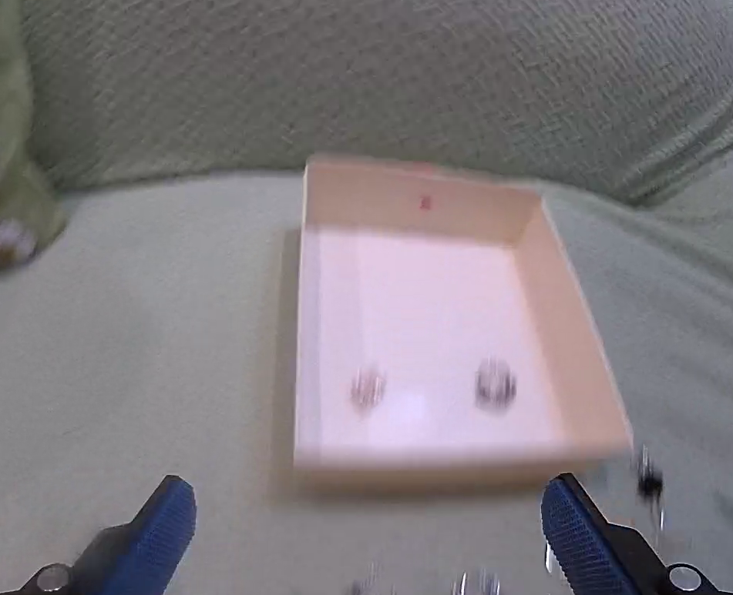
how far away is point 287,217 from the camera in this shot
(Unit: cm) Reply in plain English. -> Point 287,217 has a depth from the camera of 33.9 cm.
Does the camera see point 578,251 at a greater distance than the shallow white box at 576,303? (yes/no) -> yes
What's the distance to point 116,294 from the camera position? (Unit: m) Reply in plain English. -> The camera is separated from point 116,294 by 0.272 m.
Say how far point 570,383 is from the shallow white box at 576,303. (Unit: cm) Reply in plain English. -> A straight line from point 570,383 to the shallow white box at 576,303 would be 5.1 cm long.
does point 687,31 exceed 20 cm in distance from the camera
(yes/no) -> yes
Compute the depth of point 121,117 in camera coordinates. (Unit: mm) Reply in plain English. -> The camera is separated from point 121,117 by 312 mm.
